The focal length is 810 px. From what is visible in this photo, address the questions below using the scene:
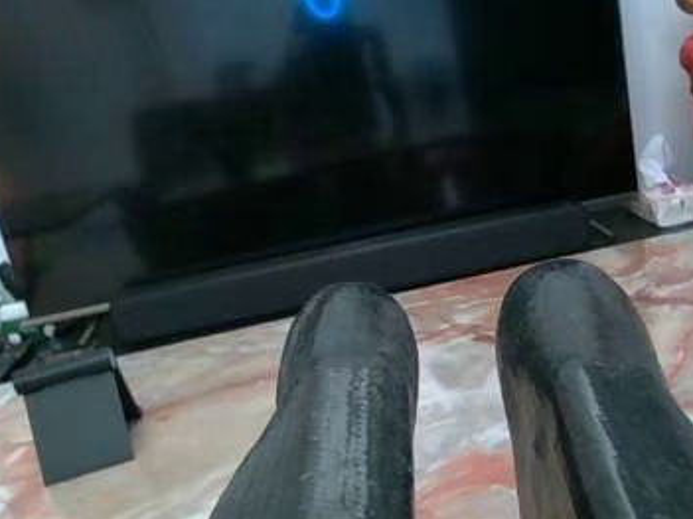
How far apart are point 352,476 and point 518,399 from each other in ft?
0.102

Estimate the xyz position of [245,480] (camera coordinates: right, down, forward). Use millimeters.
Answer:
(-9, 19, 69)

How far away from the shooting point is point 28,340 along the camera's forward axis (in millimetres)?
1399

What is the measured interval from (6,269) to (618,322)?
1.450 meters

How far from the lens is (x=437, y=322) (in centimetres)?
72.0

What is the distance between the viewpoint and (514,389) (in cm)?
9.1

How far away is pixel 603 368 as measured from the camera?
75mm

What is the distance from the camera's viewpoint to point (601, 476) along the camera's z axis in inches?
2.47

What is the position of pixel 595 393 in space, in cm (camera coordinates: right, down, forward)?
(2.2, 1.2, 7.1)

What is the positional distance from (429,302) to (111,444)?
0.327 metres

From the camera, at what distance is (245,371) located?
28.13 inches

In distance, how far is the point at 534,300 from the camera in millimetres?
94

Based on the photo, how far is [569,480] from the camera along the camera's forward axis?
0.065m

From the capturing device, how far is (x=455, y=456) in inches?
19.17

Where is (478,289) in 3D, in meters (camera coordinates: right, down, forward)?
(0.130, 0.030, 0.784)

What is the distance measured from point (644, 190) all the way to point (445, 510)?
104.8cm
